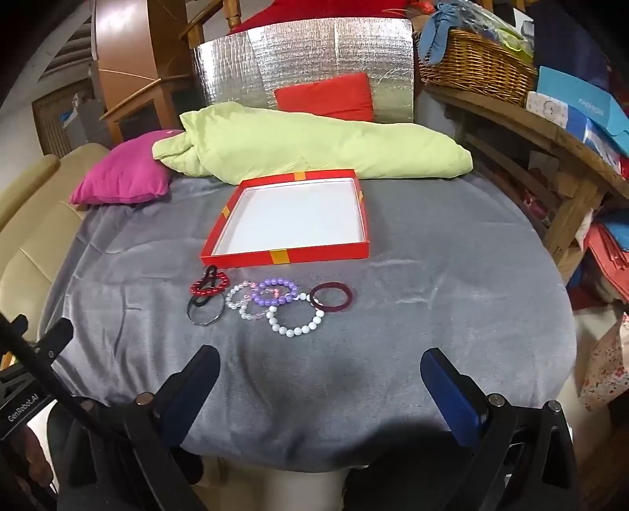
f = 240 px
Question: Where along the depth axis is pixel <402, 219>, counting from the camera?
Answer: Depth: 41.7cm.

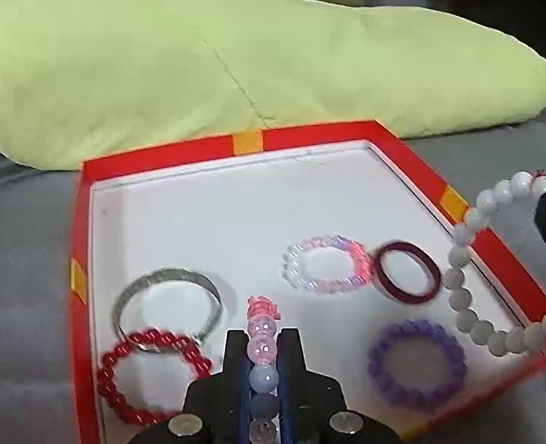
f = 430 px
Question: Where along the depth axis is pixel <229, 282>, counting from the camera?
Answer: Depth: 26.4cm.

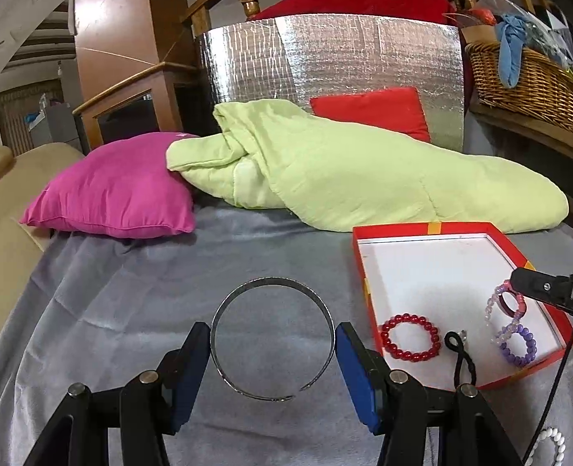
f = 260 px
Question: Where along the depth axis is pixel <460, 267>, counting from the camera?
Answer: Depth: 30.4cm.

